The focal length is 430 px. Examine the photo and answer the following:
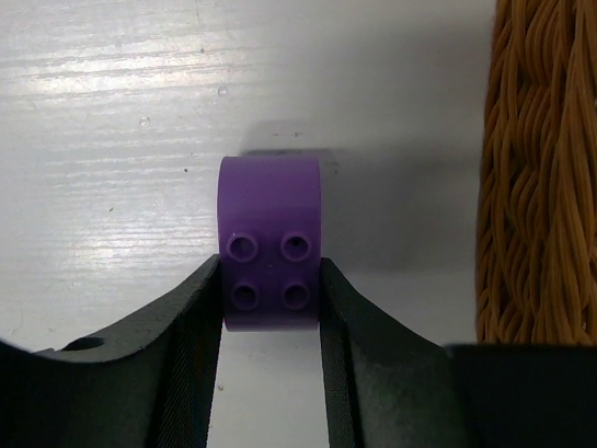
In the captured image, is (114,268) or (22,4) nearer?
(22,4)

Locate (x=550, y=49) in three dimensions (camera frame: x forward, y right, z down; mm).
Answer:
(117, 69, -48)

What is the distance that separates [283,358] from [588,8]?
0.160 m

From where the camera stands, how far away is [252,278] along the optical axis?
134mm

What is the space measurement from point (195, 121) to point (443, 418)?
0.139 m

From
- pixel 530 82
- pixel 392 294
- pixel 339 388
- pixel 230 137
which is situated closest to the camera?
pixel 339 388

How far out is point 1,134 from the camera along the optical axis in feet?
0.512

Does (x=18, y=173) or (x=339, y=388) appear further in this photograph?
(x=18, y=173)

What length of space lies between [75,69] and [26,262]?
82 millimetres

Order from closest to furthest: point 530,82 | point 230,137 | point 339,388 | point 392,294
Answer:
point 339,388, point 530,82, point 230,137, point 392,294

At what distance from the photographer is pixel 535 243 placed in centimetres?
12.8

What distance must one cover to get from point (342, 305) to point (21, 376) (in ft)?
0.230

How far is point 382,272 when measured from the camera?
0.177m

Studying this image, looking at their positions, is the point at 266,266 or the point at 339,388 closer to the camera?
the point at 339,388

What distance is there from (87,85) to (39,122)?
0.023 m

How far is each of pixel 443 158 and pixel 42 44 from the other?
0.150 m

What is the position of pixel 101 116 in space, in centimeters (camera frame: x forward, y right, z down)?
(15.4, -7.3, -3.9)

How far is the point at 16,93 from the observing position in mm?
151

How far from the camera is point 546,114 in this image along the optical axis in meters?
0.124

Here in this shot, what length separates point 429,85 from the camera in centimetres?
15.3

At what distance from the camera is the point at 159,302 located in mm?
100

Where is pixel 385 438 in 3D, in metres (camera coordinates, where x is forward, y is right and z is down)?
(0.058, 0.011, 0.029)

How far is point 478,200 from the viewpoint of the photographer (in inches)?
6.59
